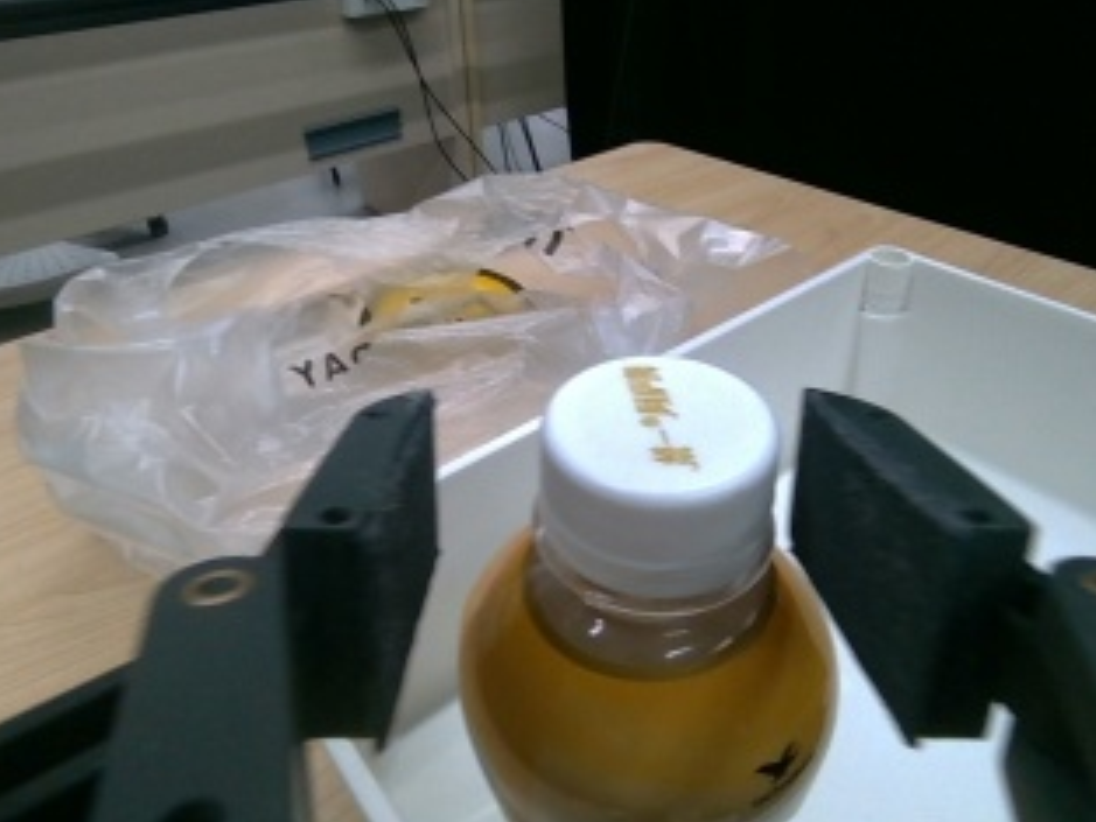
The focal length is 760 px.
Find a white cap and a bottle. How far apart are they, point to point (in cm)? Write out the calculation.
White cap: at (656, 431), depth ≈ 7.8 cm
Bottle: at (646, 652), depth ≈ 8.1 cm
Offset in the image plane ≈ 2.4 cm
Depth offset = 8.1 − 7.8 = 0.3 cm
Straight-line distance = √(offset in the image plane² + depth offset²) = √(2.4² + 0.3²) = 2.4 cm
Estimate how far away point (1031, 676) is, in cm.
6.7
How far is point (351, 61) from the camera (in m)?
1.466
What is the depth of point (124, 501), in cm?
21.5
